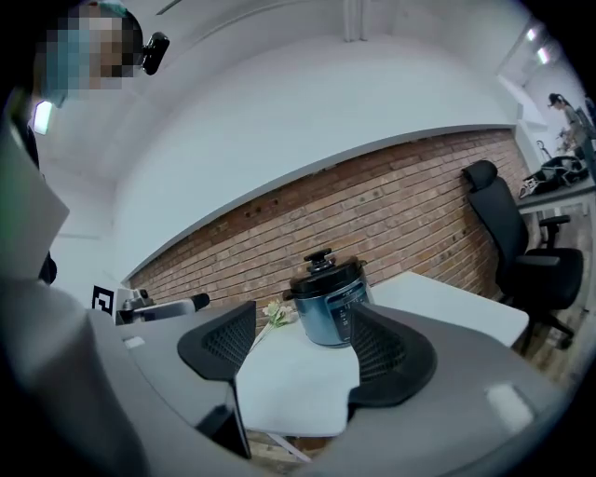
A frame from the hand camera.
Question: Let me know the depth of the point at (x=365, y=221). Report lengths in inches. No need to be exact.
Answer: Approximately 27in

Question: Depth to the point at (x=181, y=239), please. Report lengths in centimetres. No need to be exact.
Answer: Approximately 94cm

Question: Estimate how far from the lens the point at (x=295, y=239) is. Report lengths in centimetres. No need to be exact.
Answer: Approximately 76cm

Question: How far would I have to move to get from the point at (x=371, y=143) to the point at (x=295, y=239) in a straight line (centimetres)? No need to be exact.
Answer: Approximately 64cm

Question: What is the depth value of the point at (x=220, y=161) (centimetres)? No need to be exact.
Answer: Approximately 73cm

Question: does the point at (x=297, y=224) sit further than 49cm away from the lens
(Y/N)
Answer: Y

